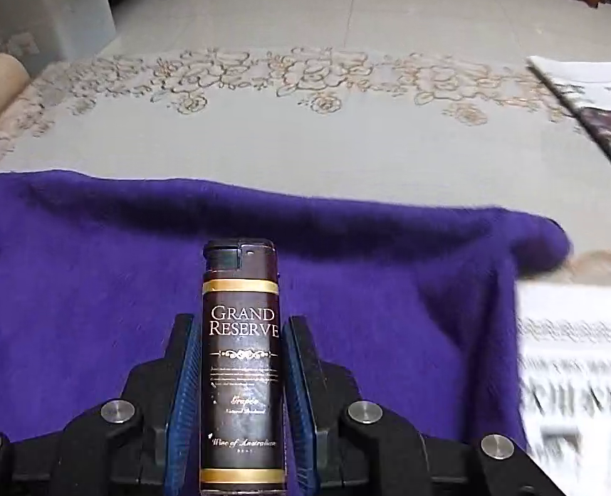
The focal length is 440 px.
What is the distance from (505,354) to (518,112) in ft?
0.742

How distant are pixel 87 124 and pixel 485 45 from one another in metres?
1.283

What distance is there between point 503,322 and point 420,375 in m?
0.045

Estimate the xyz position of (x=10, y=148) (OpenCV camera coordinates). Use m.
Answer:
(-0.272, -0.091, 0.333)

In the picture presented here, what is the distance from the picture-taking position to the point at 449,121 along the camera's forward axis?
0.304m

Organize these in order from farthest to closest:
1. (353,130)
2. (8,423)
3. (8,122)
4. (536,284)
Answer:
1. (8,122)
2. (353,130)
3. (536,284)
4. (8,423)

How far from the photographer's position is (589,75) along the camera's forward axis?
337mm

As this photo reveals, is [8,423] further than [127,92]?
No

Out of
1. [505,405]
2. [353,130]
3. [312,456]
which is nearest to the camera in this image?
[312,456]

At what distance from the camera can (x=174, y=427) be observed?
0.075 meters

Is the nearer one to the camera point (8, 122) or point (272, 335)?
point (272, 335)

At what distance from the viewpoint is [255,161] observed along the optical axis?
29.0cm

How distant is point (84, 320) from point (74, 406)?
5.0cm

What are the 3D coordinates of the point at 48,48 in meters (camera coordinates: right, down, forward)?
(-0.867, -0.688, 1.204)

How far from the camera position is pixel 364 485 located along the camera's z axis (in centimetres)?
6.7

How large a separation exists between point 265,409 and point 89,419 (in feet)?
0.164

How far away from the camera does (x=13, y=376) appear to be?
0.626ft

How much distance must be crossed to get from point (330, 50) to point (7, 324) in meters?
0.346

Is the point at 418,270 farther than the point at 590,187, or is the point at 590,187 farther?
the point at 590,187

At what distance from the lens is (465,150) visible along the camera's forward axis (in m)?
0.284

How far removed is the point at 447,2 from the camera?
141.6cm

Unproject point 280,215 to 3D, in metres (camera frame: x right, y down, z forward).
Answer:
(-0.012, -0.016, 0.217)

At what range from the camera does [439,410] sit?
0.177 metres
